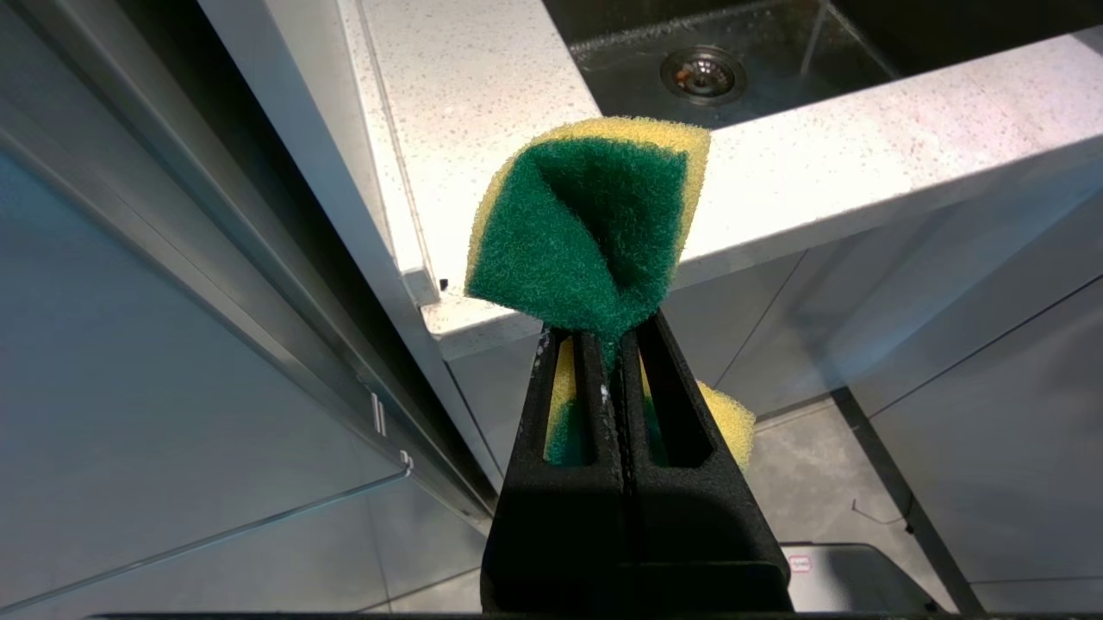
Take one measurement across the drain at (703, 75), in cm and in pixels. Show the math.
Actual size ≈ 11.9 cm
Edges: (661, 75), (746, 75)
Apparent size = 746 - 661 = 85 px
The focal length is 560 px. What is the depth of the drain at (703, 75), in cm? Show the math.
Depth = focal length * actual size / apparent size = 560 * 11.9 / 85 = 78.4 cm
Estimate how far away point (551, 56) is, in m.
0.445
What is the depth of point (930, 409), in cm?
91.9
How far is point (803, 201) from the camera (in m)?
0.380
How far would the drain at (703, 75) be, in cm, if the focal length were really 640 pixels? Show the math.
Depth = focal length * actual size / apparent size = 640 * 11.9 / 85 = 89.6 cm
